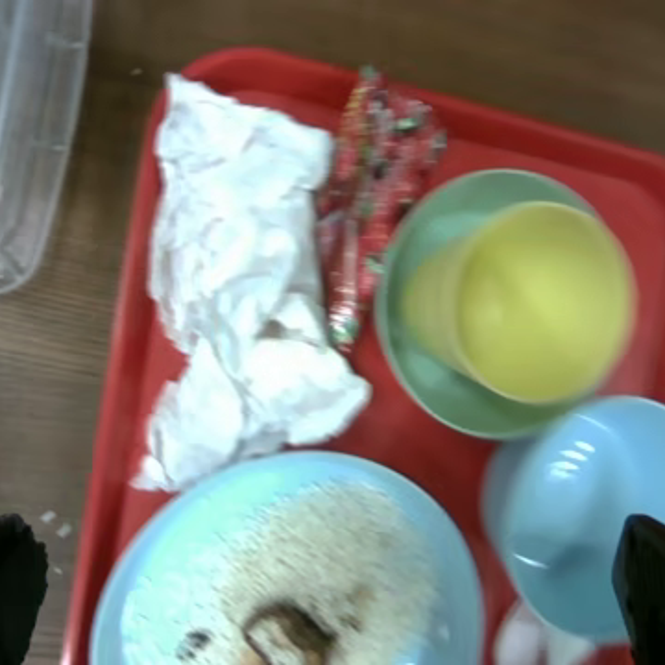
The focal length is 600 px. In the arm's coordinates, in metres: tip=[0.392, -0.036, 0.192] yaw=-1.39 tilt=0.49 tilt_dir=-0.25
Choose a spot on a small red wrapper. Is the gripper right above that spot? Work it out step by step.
Small red wrapper: at (392, 141)
Going straight down, the gripper lands at: (241, 404)
Error right in the picture ≈ 0.071 m
Error up in the picture ≈ 0.124 m
Picture right, in the arm's axes = (cos(yaw), sin(yaw)) = (cos(-1.39), sin(-1.39)) = (0.180, -0.984)
Picture up, in the arm's axes = (-sin(yaw), cos(yaw)) = (0.984, 0.180)
Move = error right × picture right + error up × picture up = 0.071 × (0.180, -0.984) + 0.124 × (0.984, 0.180) = (0.135, -0.048) m
Goal = tip + move = (0.392, -0.036) + (0.135, -0.048) = (0.527, -0.084) m
Distance to move = √(0.135² + (-0.048)²) = 0.143 m
Lined up (within 0.02 m)? 0.143 ≥ 0.02, so no
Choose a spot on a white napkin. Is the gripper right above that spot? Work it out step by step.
White napkin: at (268, 390)
Going straight down, the gripper lands at: (241, 404)
Error right in the picture ≈ 0.012 m
Error up in the picture ≈ 0.007 m
Picture right, in the arm's axes = (cos(yaw), sin(yaw)) = (cos(-1.39), sin(-1.39)) = (0.180, -0.984)
Picture up, in the arm's axes = (-sin(yaw), cos(yaw)) = (0.984, 0.180)
Move = error right × picture right + error up × picture up = 0.012 × (0.180, -0.984) + 0.007 × (0.984, 0.180) = (0.009, -0.011) m
Goal = tip + move = (0.392, -0.036) + (0.009, -0.011) = (0.401, -0.047) m
Distance to move = √(0.009² + (-0.011)²) = 0.014 m
Lined up (within 0.02 m)? 0.014 < 0.02, so yes
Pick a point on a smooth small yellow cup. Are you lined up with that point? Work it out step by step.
Smooth small yellow cup: at (519, 298)
Going straight down, the gripper lands at: (241, 404)
Error right in the picture ≈ 0.107 m
Error up in the picture ≈ 0.047 m
Picture right, in the arm's axes = (cos(yaw), sin(yaw)) = (cos(-1.39), sin(-1.39)) = (0.180, -0.984)
Picture up, in the arm's axes = (-sin(yaw), cos(yaw)) = (0.984, 0.180)
Move = error right × picture right + error up × picture up = 0.107 × (0.180, -0.984) + 0.047 × (0.984, 0.180) = (0.066, -0.097) m
Goal = tip + move = (0.392, -0.036) + (0.066, -0.097) = (0.458, -0.133) m
Distance to move = √(0.066² + (-0.097)²) = 0.117 m
Lined up (within 0.02 m)? 0.117 ≥ 0.02, so no
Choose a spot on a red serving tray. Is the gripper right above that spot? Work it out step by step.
Red serving tray: at (643, 194)
Going straight down, the gripper lands at: (241, 404)
Error right in the picture ≈ 0.224 m
Error up in the picture ≈ 0.111 m
Picture right, in the arm's axes = (cos(yaw), sin(yaw)) = (cos(-1.39), sin(-1.39)) = (0.180, -0.984)
Picture up, in the arm's axes = (-sin(yaw), cos(yaw)) = (0.984, 0.180)
Move = error right × picture right + error up × picture up = 0.224 × (0.180, -0.984) + 0.111 × (0.984, 0.180) = (0.150, -0.200) m
Goal = tip + move = (0.392, -0.036) + (0.150, -0.200) = (0.542, -0.236) m
Distance to move = √(0.150² + (-0.200)²) = 0.250 m
Lined up (within 0.02 m)? 0.250 ≥ 0.02, so no
